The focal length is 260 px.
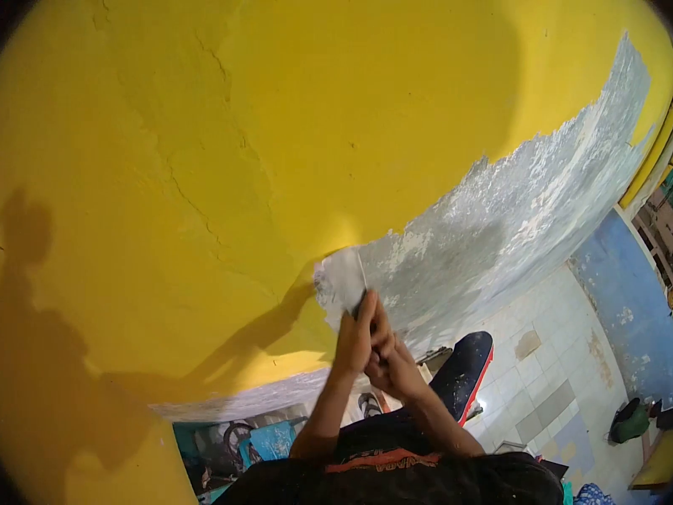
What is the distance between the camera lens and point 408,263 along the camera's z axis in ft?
1.43

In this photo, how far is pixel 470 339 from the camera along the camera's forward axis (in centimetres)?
68.6

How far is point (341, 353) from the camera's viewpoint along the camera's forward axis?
1.072 ft

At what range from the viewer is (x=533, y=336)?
2133 mm

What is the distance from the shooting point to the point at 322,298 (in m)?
0.42

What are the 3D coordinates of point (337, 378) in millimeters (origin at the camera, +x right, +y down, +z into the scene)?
(0, 171, 324)

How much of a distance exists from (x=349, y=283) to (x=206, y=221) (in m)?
0.19

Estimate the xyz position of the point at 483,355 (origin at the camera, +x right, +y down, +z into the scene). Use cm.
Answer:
(42.6, 29.7, 62.2)

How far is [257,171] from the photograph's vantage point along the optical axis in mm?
188

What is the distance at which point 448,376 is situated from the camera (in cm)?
61.8

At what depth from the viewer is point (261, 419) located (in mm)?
2298

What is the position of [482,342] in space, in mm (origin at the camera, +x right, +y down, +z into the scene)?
(434, 267, 652)

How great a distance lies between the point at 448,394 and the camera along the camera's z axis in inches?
21.95

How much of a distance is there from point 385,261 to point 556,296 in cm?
315.2

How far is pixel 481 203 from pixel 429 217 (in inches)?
4.32
